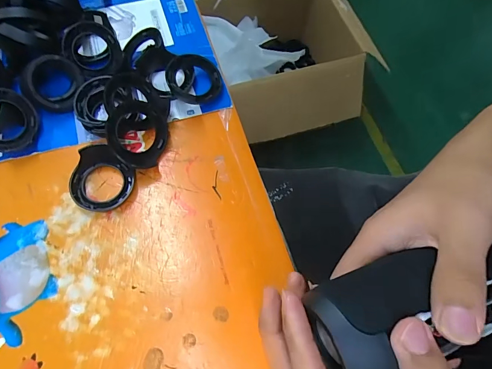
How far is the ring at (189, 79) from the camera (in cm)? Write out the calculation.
Opposite edges: (166, 79), (222, 79)
Physical size ≈ 6.3 cm
Size in the image = 222 - 166 = 56 px
Focal length ≈ 340 px
Distance from the camera = focal length · physical size / size in the image = 340 · 6.3 / 56 = 38.2 cm
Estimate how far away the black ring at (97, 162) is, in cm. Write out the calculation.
Opposite edges: (102, 143), (102, 212)
Physical size ≈ 6.9 cm
Size in the image = 212 - 143 = 69 px
Distance from the camera = focal length · physical size / size in the image = 340 · 6.9 / 69 = 34.0 cm
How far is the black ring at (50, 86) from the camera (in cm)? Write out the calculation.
Opposite edges: (20, 80), (83, 80)
Physical size ≈ 6.9 cm
Size in the image = 83 - 20 = 63 px
Distance from the camera = focal length · physical size / size in the image = 340 · 6.9 / 63 = 37.2 cm
